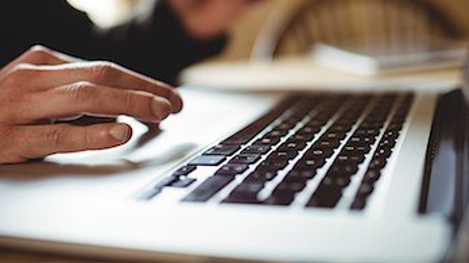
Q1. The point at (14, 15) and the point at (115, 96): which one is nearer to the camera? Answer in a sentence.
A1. Checking the point at (14, 15) against the point at (115, 96), the one with less depth is the point at (115, 96).

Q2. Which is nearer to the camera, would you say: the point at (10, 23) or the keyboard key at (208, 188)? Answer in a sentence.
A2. Of the point at (10, 23) and the keyboard key at (208, 188), nearest the camera position is the keyboard key at (208, 188).

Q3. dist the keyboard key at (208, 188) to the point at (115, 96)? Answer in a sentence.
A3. The real-world distance between the keyboard key at (208, 188) and the point at (115, 96) is approximately 9.7 centimetres.

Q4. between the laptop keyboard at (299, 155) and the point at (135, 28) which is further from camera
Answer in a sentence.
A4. Checking the laptop keyboard at (299, 155) against the point at (135, 28), the farther from the camera turns out to be the point at (135, 28).

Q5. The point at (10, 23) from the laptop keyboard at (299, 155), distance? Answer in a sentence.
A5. The distance from the point at (10, 23) to the laptop keyboard at (299, 155) is 31.8 centimetres.

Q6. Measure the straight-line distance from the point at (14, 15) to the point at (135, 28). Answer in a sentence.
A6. The point at (14, 15) and the point at (135, 28) are 16.6 centimetres apart.

